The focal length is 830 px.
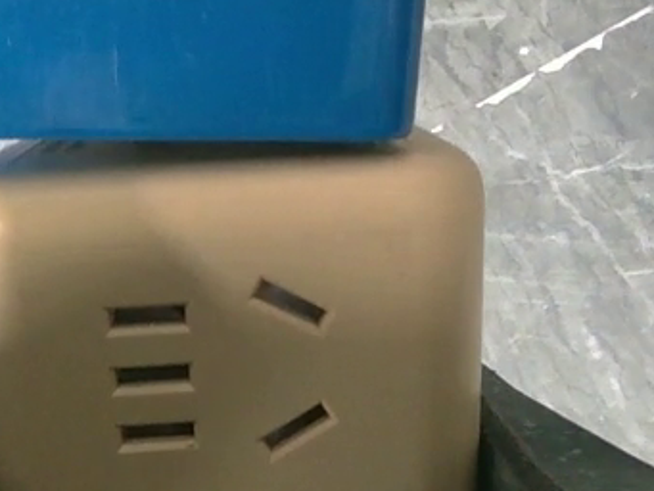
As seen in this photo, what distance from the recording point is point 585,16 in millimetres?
242

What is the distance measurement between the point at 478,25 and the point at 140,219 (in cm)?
21.4

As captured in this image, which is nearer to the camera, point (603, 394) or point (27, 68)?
point (27, 68)

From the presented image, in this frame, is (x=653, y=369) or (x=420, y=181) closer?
(x=420, y=181)

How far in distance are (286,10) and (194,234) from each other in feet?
0.076

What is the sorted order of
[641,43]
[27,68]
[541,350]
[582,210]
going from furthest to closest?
[541,350], [582,210], [641,43], [27,68]

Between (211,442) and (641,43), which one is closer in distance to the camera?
(211,442)

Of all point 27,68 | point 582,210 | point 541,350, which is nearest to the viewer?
point 27,68

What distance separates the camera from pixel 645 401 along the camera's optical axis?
0.822 ft

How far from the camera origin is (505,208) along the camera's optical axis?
0.277 m

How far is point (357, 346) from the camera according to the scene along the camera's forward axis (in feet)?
0.280

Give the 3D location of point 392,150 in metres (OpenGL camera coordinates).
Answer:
(0.006, 0.010, -0.085)

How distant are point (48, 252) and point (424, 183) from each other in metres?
0.037

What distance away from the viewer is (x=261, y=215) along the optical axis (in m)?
0.081

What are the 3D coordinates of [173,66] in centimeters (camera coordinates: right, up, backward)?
(-1.4, 1.7, -7.7)

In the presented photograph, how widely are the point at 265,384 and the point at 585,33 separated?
19.2cm

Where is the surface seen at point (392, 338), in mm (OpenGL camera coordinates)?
(7, -10, -86)

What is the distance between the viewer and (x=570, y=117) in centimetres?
25.2

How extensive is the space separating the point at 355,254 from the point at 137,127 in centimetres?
2.5

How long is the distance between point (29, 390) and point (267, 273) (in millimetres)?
27

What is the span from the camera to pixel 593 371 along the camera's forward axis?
0.862 feet

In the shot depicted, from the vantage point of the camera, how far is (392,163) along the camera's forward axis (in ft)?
0.271

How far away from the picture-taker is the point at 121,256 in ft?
0.264
